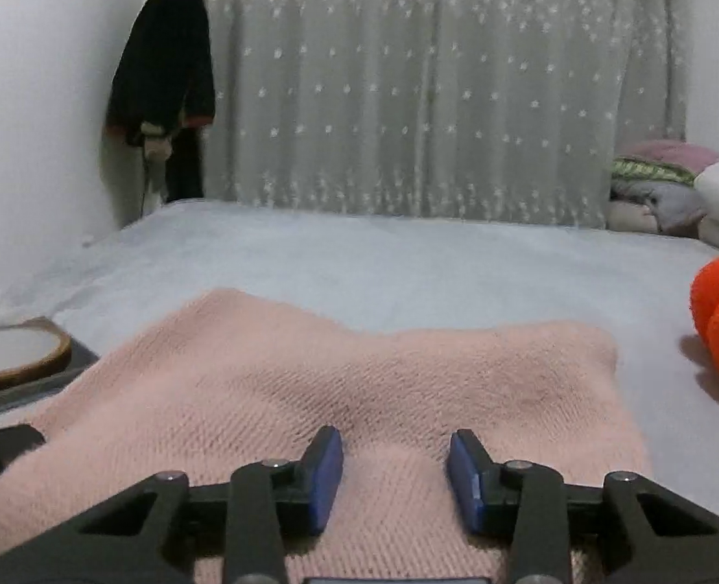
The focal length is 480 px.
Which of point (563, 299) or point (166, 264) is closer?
point (563, 299)

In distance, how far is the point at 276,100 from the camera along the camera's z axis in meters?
2.005

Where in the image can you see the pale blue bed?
(394, 251)

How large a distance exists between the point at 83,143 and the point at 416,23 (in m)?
1.491

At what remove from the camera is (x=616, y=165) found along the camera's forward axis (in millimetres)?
1966

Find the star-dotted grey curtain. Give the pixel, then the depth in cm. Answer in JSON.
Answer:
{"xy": [433, 57], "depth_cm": 195.2}

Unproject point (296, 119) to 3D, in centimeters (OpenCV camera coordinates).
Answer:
(-28.4, -76.3, 203.3)

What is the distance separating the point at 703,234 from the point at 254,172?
5.893 feet

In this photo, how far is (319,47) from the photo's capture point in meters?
1.948

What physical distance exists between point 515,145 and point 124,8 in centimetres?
191.7

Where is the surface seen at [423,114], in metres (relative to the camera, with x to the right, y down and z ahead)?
(0.270, -0.790, 2.028)

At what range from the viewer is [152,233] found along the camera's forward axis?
87.4cm

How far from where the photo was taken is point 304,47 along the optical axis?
1945 millimetres

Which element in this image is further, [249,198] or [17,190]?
[249,198]

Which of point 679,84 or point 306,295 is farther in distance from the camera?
point 679,84

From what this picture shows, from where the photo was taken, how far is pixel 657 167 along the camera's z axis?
66.15 inches

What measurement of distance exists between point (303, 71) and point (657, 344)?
77.24 inches

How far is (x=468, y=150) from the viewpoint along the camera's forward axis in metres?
2.058

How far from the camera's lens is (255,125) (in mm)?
2030
